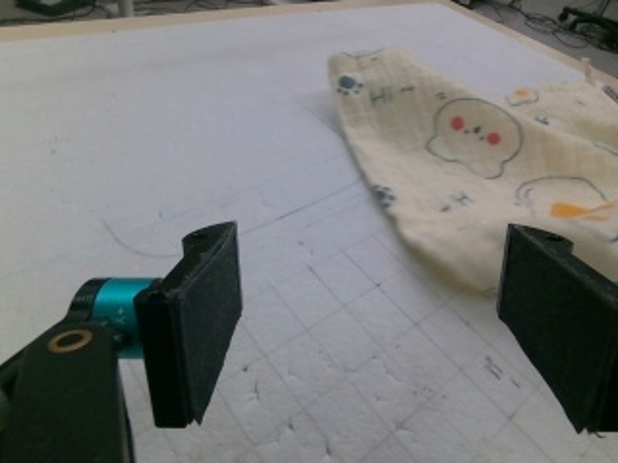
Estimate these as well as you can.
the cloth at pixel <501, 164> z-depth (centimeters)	25.7
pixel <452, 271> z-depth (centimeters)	19.5
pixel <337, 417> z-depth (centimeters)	14.2
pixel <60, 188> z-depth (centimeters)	20.1
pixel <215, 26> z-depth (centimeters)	36.0
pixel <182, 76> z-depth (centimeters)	29.1
